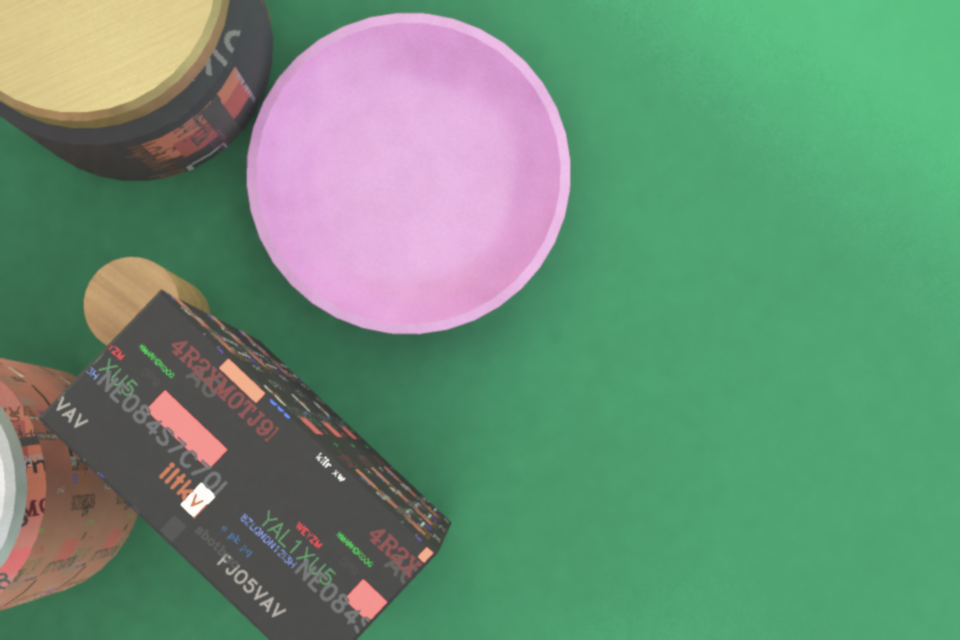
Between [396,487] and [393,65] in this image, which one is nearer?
[396,487]

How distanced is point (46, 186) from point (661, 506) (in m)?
0.220

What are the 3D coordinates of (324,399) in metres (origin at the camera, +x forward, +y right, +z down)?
(0.582, -0.049, 0.025)

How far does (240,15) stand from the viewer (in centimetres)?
51.5

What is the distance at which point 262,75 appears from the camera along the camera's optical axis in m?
0.570

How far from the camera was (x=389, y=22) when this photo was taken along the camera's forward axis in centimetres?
57.2

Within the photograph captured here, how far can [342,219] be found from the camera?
582mm

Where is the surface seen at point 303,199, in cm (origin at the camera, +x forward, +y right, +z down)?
(58.0, -5.6, -3.8)

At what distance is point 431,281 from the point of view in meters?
0.579

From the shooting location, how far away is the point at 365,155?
0.583 meters

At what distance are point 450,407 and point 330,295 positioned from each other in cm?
5.3

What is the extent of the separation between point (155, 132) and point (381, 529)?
0.167 m

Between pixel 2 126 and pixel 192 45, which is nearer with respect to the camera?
pixel 192 45

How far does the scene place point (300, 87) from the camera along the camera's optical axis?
57.5cm

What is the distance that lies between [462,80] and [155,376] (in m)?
0.211

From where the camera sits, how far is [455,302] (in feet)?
1.873
